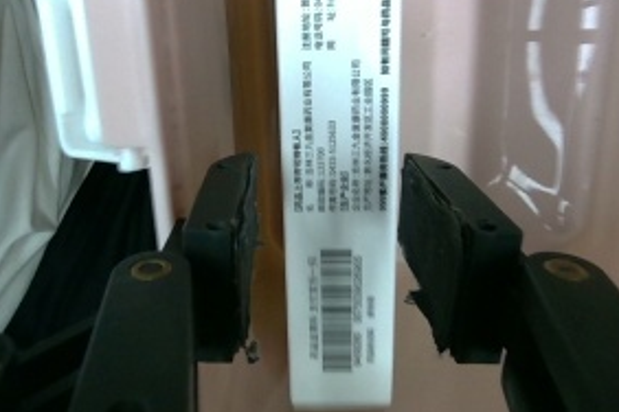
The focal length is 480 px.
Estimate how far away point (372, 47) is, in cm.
10.9
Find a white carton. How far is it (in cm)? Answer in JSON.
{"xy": [339, 152], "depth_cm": 11.6}
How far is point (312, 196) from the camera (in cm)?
11.9
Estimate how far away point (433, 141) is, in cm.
20.9
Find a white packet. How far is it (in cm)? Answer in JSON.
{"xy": [339, 119], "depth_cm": 11.4}
